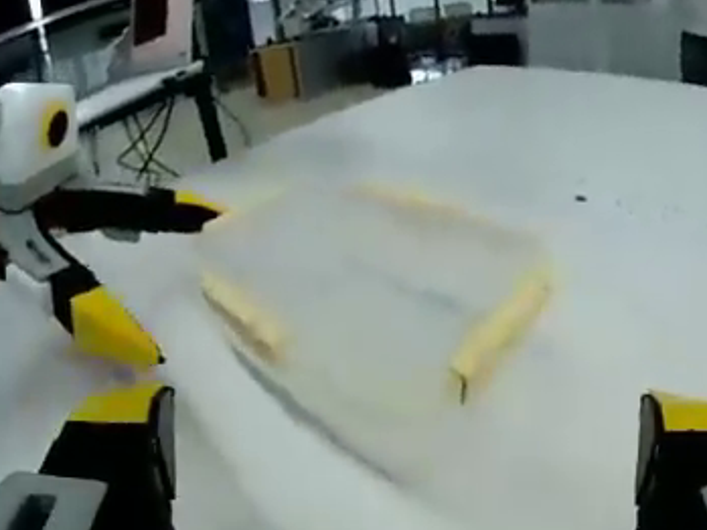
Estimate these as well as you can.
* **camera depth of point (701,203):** 28 cm
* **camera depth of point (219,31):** 458 cm
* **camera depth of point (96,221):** 26 cm
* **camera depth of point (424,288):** 28 cm
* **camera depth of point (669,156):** 36 cm
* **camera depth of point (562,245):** 28 cm
